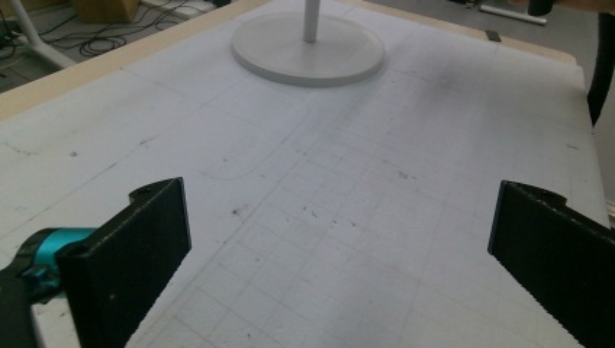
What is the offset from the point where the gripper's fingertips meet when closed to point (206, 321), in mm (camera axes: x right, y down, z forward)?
(-67, 77, 64)

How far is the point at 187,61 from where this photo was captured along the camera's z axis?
40.3cm

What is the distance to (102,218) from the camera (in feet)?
0.724

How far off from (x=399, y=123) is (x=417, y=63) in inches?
6.64

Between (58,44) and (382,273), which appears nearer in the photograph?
(382,273)

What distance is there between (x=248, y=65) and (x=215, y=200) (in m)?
0.213

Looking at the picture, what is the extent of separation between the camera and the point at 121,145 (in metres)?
0.277

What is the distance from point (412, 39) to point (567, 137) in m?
0.279

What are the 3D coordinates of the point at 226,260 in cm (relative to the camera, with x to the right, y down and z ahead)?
(-5.2, 5.7, 20.6)

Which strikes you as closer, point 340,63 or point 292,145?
point 292,145

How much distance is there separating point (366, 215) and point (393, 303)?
70 mm

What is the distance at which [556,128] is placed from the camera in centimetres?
35.5

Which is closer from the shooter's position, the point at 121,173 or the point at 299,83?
the point at 121,173

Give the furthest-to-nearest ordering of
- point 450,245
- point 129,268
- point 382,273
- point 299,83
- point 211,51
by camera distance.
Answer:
point 211,51 > point 299,83 > point 450,245 > point 382,273 > point 129,268

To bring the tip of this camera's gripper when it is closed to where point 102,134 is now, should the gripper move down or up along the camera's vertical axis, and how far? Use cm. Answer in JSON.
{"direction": "up", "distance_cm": 4.3}

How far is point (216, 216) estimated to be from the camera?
23.0 cm

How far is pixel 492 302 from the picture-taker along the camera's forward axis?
0.653ft

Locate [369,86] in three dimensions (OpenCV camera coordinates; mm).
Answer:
(79, -109, 392)

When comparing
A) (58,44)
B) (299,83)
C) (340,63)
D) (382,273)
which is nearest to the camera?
(382,273)

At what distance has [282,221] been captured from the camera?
0.232 m

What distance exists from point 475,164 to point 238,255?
233mm

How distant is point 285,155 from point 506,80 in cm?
35.5

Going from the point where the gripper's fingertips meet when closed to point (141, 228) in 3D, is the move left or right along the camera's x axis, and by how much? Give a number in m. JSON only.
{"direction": "left", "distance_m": 0.050}

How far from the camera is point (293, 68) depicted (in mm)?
380

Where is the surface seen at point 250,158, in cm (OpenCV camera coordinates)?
(-5.0, -1.3, 27.9)

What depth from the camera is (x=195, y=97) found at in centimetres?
34.3

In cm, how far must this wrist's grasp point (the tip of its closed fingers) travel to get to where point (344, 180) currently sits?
15.8
